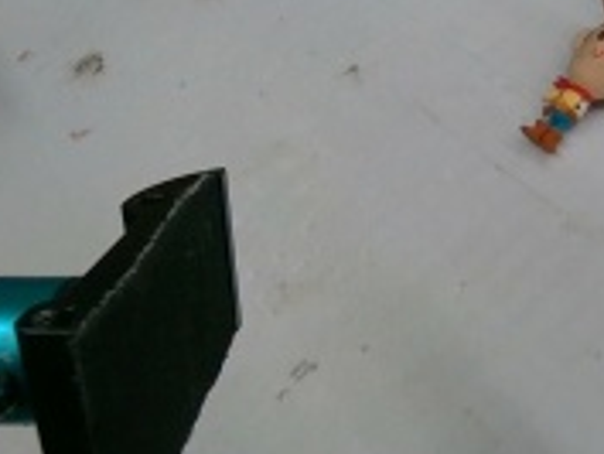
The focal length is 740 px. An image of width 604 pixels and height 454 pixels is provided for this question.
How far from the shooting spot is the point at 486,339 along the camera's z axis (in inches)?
8.88

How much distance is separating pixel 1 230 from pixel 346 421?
0.194 meters

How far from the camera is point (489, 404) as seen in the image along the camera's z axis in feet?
0.698

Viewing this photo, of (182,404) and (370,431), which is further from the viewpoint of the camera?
(370,431)

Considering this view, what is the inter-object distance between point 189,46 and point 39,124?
0.083 metres

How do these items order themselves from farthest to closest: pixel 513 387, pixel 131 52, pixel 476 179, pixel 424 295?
pixel 131 52, pixel 476 179, pixel 424 295, pixel 513 387

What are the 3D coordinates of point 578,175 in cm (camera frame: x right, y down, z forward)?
(9.7, -1.8, 25.0)

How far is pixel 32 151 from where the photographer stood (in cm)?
37.8

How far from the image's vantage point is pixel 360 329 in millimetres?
245

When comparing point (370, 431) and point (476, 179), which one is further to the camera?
point (476, 179)

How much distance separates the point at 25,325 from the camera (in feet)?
0.234

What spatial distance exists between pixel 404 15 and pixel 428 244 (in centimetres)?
13.6

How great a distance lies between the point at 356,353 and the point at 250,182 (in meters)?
0.097

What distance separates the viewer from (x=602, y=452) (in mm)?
193

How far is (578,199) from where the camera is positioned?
0.800ft

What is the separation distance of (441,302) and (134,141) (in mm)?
178

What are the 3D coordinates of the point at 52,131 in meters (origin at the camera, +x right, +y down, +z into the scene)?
(-0.119, -0.047, 0.383)

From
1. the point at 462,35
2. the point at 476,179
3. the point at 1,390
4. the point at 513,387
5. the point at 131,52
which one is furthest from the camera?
the point at 131,52

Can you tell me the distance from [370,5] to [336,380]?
19.7 cm

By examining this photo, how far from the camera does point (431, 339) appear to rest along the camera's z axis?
0.764ft

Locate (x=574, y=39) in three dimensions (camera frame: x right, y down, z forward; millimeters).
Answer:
(105, -72, 270)

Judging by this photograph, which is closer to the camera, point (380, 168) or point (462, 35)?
point (380, 168)

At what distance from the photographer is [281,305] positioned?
0.263m
